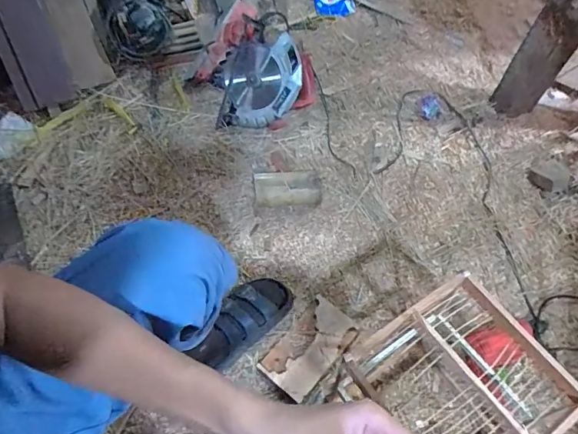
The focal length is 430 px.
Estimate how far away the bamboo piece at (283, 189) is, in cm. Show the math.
Edge pixels: (253, 189), (322, 188)
Real span: about 16.6 cm
Span in pixels = sqrt((322 - 253)^2 + (189 - 188)^2) = 69 px
Distance from the camera = focal length * real span / span in pixels = 430 * 16.6 / 69 = 103.4 cm
